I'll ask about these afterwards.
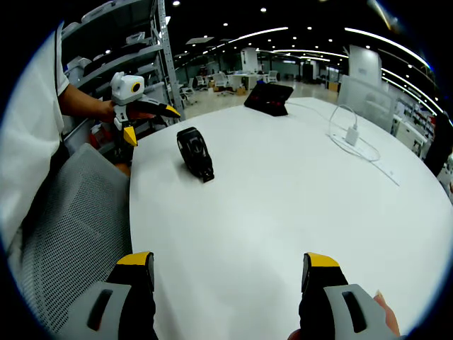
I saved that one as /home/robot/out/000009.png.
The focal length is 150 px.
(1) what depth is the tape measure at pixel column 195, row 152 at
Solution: 269 millimeters
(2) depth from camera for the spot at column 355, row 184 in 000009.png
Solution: 234 millimeters
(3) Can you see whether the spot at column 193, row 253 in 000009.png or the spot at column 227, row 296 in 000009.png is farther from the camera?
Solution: the spot at column 193, row 253 in 000009.png
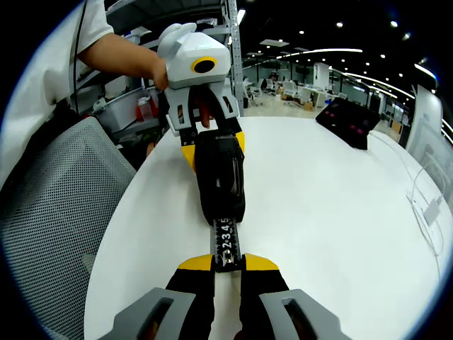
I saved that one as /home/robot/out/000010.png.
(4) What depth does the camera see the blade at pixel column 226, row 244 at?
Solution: 121 millimeters
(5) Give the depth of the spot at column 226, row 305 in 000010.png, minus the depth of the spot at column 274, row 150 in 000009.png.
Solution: -244 millimeters
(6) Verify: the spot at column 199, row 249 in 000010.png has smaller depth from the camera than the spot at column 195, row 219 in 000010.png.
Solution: yes
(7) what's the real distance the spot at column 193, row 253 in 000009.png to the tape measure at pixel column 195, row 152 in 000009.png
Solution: 173 millimeters
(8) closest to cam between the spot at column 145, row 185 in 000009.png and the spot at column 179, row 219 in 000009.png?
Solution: the spot at column 179, row 219 in 000009.png
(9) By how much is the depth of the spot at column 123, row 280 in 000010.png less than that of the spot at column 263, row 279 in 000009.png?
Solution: 51 millimeters
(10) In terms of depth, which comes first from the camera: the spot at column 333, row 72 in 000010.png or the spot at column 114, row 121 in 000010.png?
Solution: the spot at column 114, row 121 in 000010.png
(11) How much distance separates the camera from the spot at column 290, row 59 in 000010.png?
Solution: 3813 millimeters
